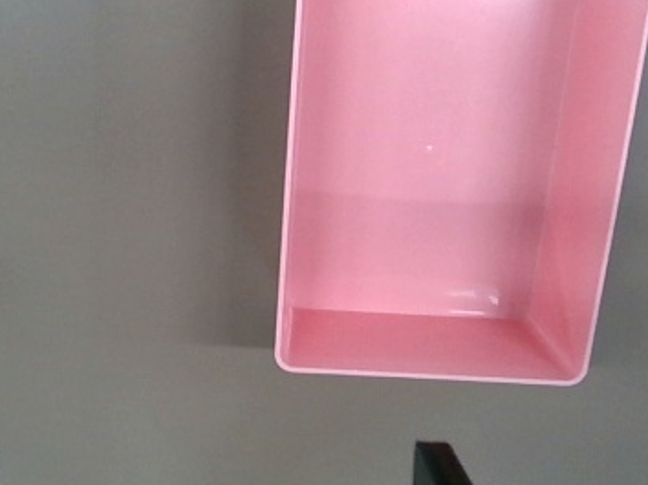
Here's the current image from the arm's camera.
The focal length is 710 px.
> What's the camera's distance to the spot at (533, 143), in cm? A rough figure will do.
61 centimeters
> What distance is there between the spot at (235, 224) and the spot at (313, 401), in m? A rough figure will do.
0.19 meters
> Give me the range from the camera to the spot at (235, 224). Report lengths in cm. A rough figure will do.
61 centimeters
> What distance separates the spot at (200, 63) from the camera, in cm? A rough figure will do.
57 centimeters
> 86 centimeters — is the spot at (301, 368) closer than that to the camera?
yes
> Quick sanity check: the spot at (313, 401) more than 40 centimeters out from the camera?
yes
